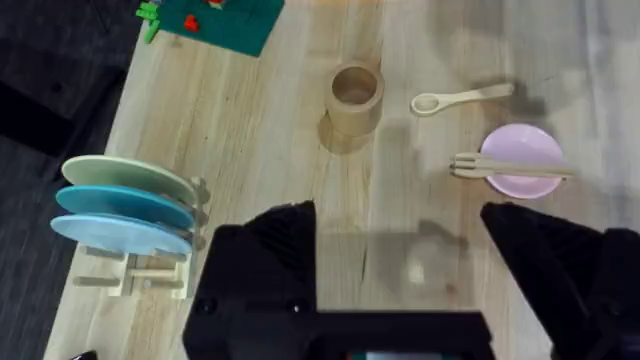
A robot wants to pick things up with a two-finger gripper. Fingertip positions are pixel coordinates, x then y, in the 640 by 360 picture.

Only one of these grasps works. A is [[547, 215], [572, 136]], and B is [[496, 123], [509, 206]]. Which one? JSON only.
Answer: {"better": "B", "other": "slips"}

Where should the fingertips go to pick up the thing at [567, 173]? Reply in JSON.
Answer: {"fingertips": [[481, 134], [541, 204]]}

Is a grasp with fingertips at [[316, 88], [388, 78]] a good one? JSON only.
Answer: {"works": true}

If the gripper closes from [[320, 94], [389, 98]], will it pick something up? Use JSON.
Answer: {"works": true}

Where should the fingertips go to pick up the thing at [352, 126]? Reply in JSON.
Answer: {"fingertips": [[316, 101], [391, 98]]}

